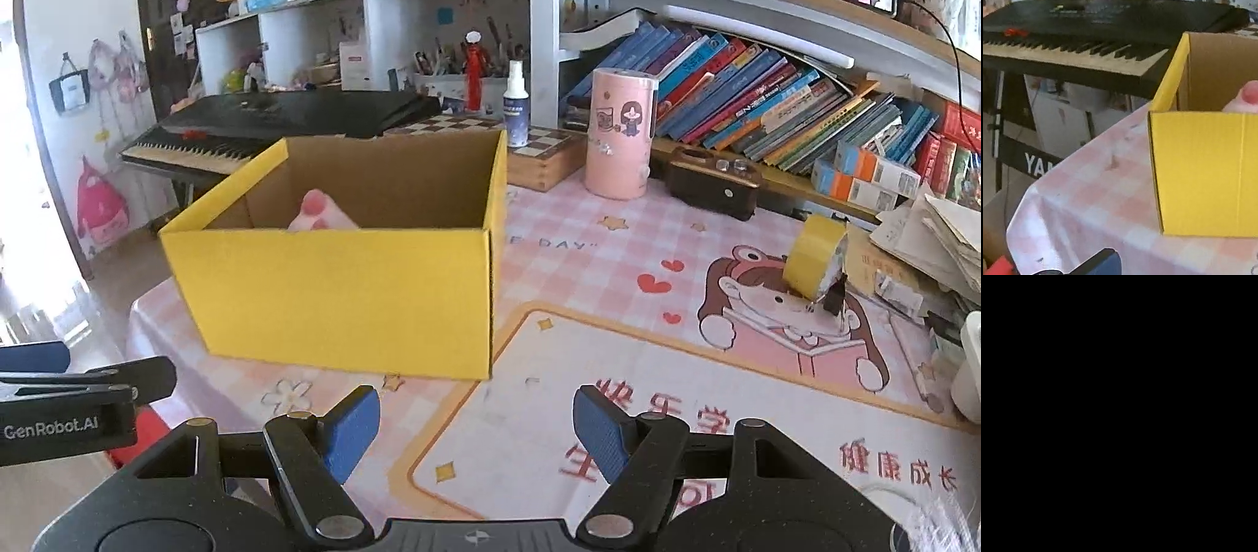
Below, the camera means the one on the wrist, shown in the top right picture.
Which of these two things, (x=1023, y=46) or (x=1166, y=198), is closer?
(x=1166, y=198)

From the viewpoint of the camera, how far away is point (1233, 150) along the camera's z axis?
246 millimetres

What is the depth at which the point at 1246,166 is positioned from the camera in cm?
25.0

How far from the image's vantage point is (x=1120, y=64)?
0.677 meters

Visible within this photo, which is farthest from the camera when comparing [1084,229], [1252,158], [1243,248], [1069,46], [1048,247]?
[1069,46]

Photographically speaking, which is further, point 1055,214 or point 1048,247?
point 1048,247

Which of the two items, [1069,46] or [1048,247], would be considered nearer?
[1048,247]

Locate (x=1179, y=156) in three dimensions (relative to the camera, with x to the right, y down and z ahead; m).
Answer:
(0.042, 0.014, 0.261)

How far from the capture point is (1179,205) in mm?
286

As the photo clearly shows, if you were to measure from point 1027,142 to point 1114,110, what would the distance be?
2.588ft

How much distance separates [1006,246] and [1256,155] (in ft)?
2.751

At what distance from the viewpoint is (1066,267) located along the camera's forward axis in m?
0.447

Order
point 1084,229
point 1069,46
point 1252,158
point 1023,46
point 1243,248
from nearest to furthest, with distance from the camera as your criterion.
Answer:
point 1252,158
point 1243,248
point 1084,229
point 1069,46
point 1023,46

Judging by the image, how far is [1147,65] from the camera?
2.110ft

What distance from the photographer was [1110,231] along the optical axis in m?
0.327

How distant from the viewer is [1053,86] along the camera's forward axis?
55.06 inches

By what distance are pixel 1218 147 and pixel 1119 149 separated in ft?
0.664

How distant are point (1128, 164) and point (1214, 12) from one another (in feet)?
1.664

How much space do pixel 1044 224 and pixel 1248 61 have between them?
305 mm

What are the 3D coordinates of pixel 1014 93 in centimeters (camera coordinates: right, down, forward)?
(-61.5, -25.0, 204.4)

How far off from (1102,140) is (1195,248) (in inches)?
8.30

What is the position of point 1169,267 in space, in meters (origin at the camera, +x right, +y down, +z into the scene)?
(0.037, 0.106, 0.289)

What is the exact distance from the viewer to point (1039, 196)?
39.1cm
